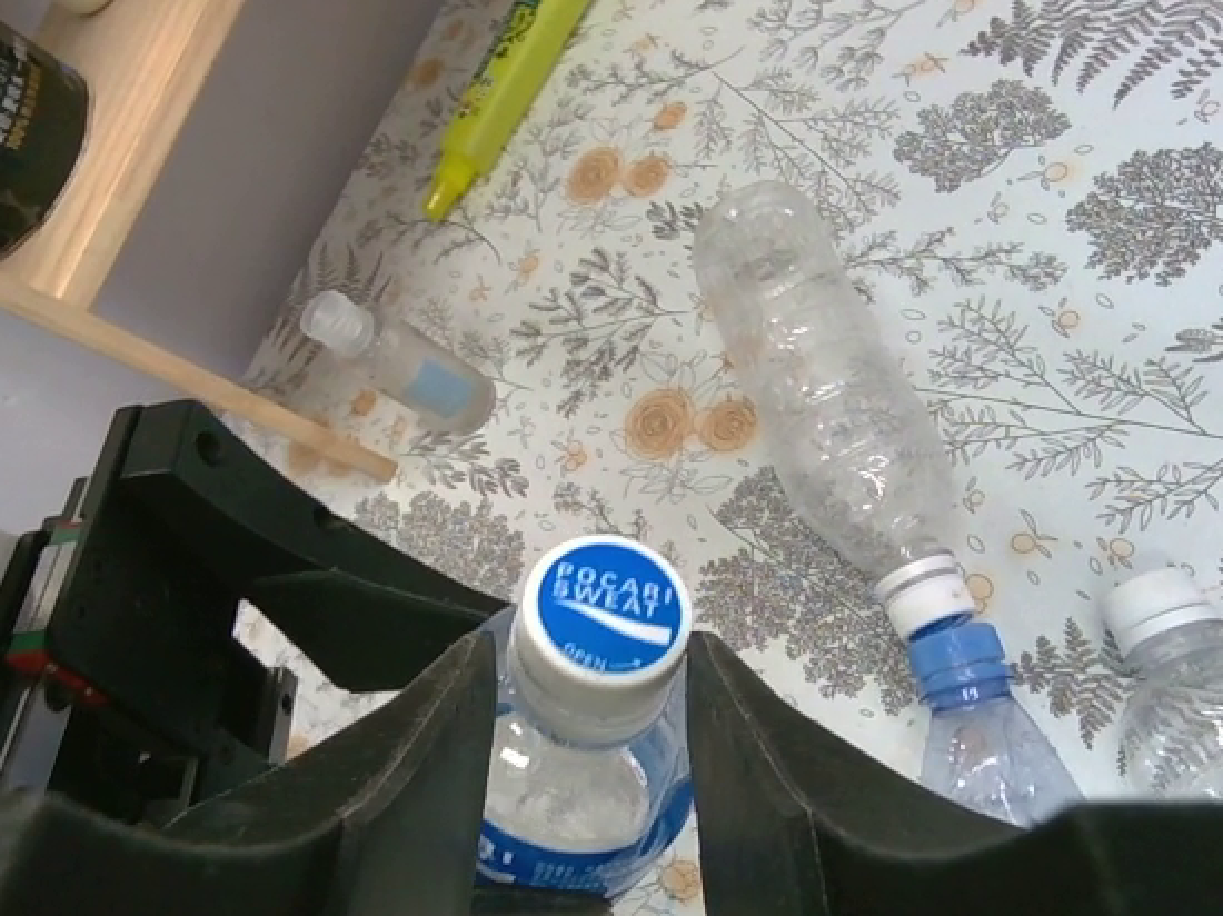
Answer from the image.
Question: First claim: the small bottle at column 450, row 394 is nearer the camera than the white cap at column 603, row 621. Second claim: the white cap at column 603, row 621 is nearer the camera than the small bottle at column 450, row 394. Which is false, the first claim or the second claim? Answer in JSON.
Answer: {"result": "the first claim"}

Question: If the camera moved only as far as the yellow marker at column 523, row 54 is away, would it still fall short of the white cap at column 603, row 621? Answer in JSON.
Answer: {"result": "no"}

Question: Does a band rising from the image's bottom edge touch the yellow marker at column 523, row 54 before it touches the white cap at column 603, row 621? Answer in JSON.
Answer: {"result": "no"}

